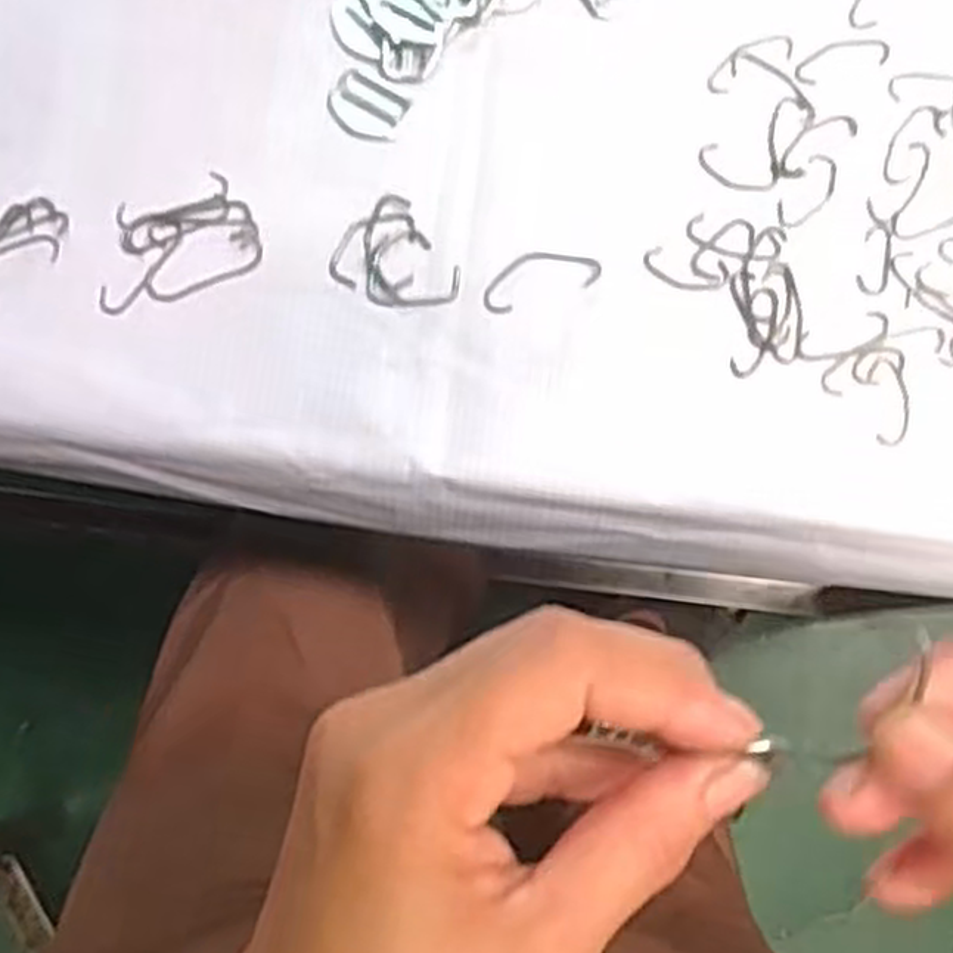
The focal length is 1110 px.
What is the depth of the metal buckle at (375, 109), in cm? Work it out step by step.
Edge pixels: (331, 88), (398, 128)
True size ≈ 3.1 cm
Size in pixels = √((398 - 331)² + (128 - 88)²) = 78 px
Depth = focal length × true size / size in pixels = 1110 × 3.1 / 78 = 44.1 cm
